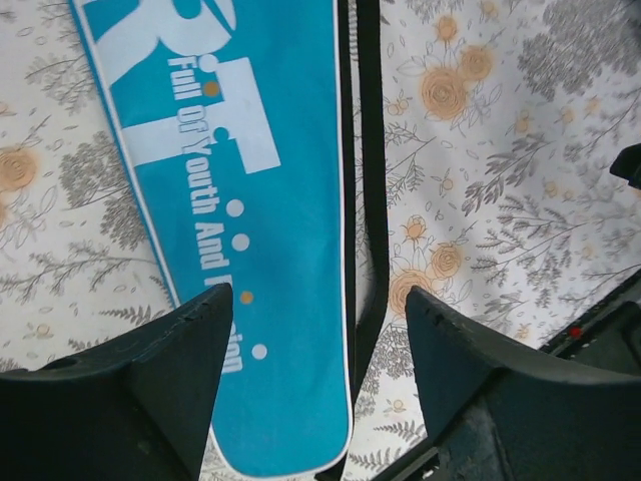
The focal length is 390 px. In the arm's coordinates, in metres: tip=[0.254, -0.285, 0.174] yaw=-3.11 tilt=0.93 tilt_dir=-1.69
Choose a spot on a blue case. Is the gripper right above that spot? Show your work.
Blue case: pixel (221, 89)
Going straight down, the gripper lands at: (284, 280)
Gap right in the picture ≈ -0.046 m
Gap up in the picture ≈ 0.135 m
Picture right, in the arm's axes = (cos(yaw), sin(yaw)) = (cos(-3.11), sin(-3.11)) = (-1.000, -0.032)
Picture up, in the arm's axes = (-sin(yaw), cos(yaw)) = (0.032, -1.000)
Move = gap right × picture right + gap up × picture up = -0.046 × (-1.000, -0.032) + 0.135 × (0.032, -1.000) = (0.050, -0.134) m
Goal = tip + move = (0.254, -0.285) + (0.050, -0.134) = (0.304, -0.419) m
Distance to move = √(0.050² + (-0.134)²) = 0.143 m
Lined up (within 0.02 m)? 0.143 ≥ 0.02, so no
